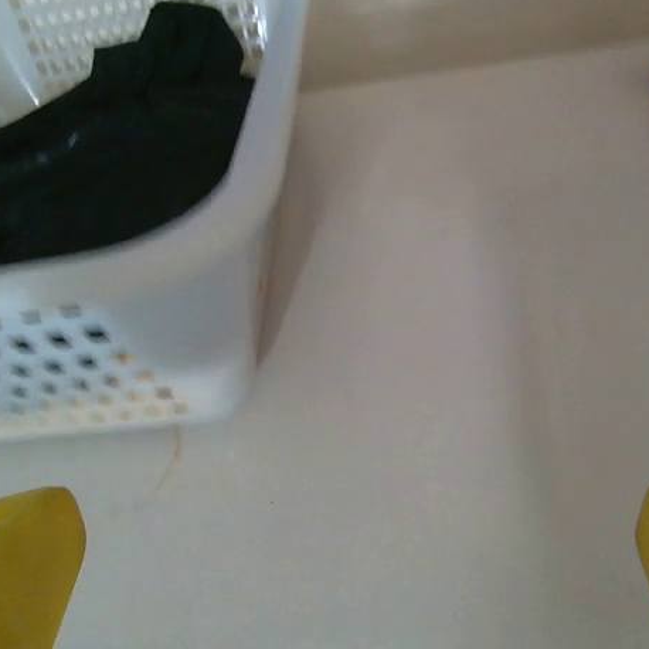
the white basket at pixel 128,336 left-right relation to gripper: left
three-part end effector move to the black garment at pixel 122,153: 93 mm left, 32 mm up, 156 mm forward
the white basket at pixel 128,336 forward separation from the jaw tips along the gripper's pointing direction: 53 mm
